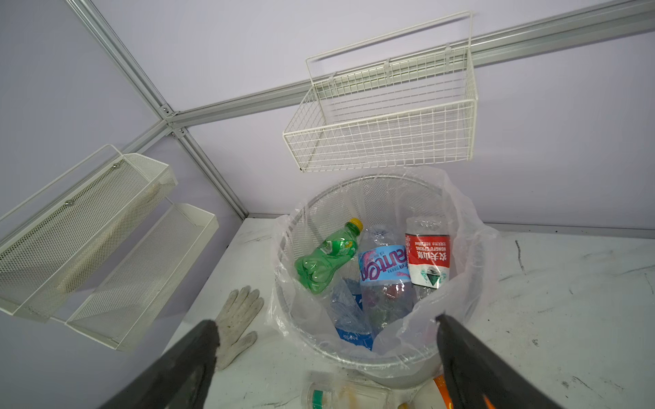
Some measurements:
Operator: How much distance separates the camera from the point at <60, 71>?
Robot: Approx. 49.1 centimetres.
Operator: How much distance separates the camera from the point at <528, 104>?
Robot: Approx. 38.3 centimetres.
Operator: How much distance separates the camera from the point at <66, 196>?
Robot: Approx. 48.9 centimetres.
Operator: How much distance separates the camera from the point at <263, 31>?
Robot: Approx. 42.8 centimetres.
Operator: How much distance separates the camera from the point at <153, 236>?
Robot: Approx. 62.4 centimetres.
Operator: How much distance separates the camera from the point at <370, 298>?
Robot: Approx. 35.6 centimetres.
